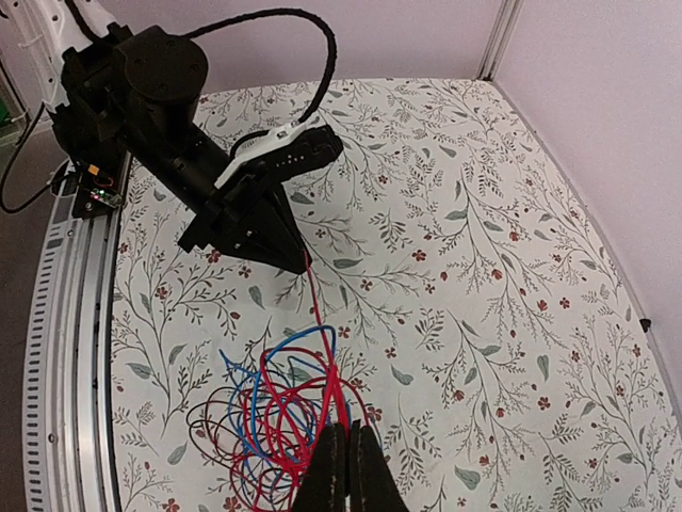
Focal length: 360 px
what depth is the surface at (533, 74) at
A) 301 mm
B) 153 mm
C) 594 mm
C
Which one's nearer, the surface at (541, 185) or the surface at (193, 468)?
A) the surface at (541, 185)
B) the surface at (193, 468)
B
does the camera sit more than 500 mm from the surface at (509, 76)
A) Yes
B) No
A
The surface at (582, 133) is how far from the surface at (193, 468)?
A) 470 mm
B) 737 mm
B
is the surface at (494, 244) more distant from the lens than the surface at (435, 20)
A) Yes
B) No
B
